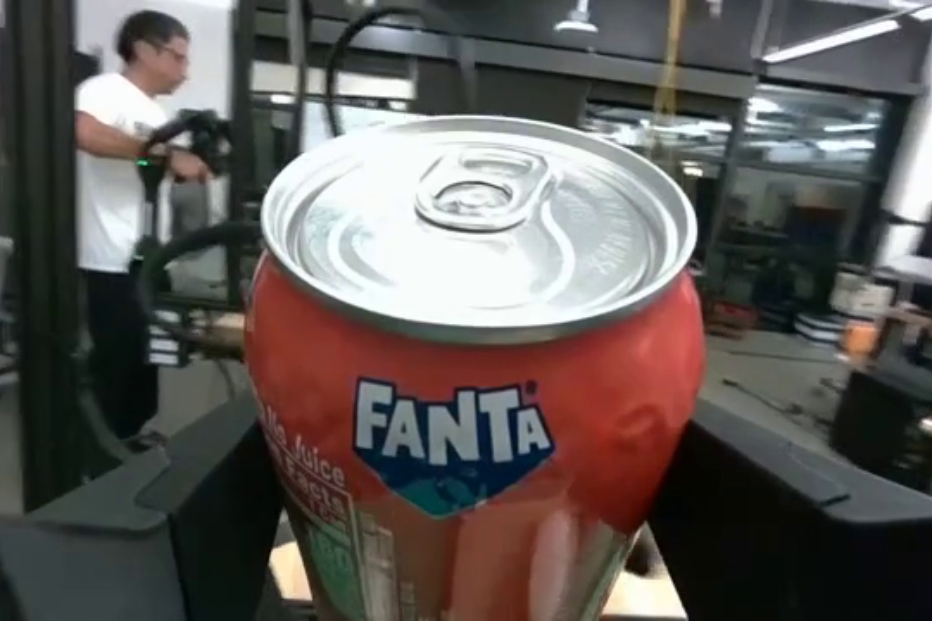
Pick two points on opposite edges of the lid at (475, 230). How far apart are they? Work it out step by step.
Physical span: about 5.2 cm
Edges: (263, 230), (694, 230)
Span in pixels = 694 - 263 = 431 px
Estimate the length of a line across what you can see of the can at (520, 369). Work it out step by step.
Physical span: about 5.7 cm
Edges: (249, 369), (701, 369)
Span in pixels = 701 - 249 = 452 px
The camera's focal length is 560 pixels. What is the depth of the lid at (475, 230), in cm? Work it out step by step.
Distance = focal length * physical span / span in pixels = 560 * 5.2 / 431 = 6.8 cm
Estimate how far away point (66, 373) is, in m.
0.43
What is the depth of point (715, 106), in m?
4.47
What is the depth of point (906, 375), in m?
2.88
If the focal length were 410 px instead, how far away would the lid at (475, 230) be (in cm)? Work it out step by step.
Distance = focal length * physical span / span in pixels = 410 * 5.2 / 431 = 4.9 cm
